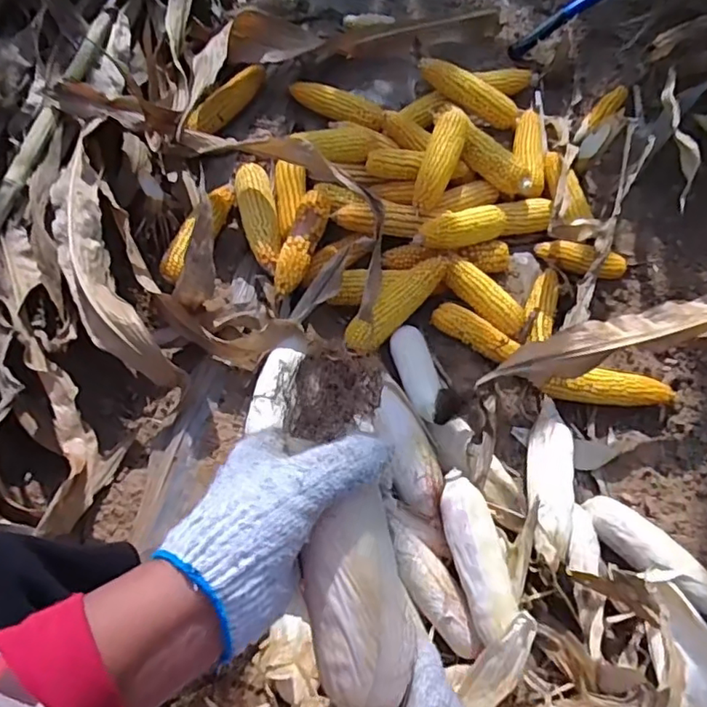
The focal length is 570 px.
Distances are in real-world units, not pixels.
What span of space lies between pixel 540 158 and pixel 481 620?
2.409ft

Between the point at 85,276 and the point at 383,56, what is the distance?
0.69 metres

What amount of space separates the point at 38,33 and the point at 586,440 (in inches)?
40.87

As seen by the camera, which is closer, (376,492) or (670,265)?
(376,492)

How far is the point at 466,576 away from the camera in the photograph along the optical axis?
2.104 feet

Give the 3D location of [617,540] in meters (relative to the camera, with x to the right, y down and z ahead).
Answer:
(0.327, 0.232, 0.711)

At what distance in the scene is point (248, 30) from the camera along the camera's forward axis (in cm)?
100.8

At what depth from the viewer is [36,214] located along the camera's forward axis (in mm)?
809

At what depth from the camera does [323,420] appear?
301 mm

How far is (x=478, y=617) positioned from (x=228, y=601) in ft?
1.49

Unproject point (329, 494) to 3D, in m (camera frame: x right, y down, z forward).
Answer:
(-0.012, 0.069, 0.283)

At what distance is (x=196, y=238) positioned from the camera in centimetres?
67.4

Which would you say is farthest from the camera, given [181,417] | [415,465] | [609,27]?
[609,27]

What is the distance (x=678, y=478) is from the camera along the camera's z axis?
78.7cm

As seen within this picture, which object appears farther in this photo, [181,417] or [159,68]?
[159,68]

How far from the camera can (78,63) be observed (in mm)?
897

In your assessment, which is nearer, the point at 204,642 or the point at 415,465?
the point at 204,642

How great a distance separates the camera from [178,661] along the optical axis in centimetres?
25.6

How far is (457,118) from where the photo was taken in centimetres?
89.2

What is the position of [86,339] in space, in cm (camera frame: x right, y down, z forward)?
(-36.7, -1.9, 78.6)

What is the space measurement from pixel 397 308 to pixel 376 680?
1.873 ft

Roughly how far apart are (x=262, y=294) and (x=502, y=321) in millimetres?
356

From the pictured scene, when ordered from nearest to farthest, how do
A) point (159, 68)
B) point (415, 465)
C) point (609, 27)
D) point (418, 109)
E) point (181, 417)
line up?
point (415, 465)
point (181, 417)
point (159, 68)
point (418, 109)
point (609, 27)
